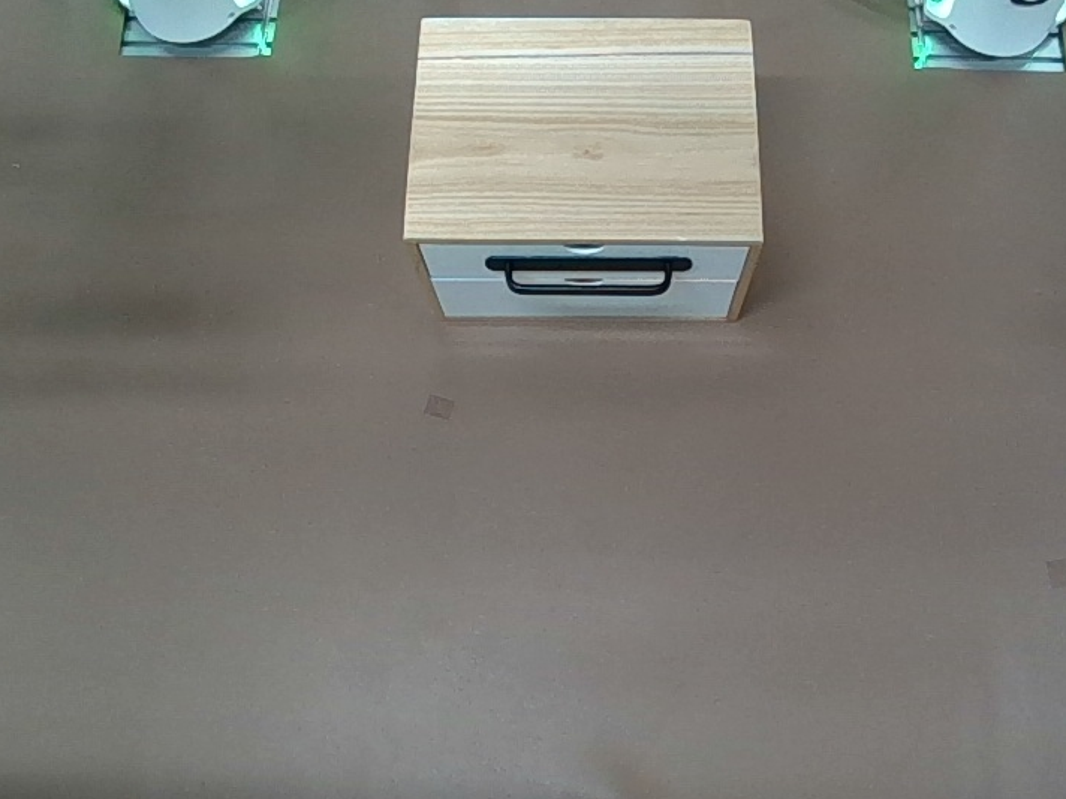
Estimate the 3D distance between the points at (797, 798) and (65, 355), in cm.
94.3
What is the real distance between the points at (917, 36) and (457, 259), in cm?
71.4
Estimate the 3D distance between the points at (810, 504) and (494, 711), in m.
0.403
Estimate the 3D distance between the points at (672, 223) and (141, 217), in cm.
67.3
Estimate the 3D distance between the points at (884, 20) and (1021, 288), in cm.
40.6
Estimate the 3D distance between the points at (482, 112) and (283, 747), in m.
0.674
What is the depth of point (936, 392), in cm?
111.4
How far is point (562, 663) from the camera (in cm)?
102.0
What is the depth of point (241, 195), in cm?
120.0
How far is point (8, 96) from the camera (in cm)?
124.3
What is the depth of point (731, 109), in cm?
98.5
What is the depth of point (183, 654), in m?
1.021
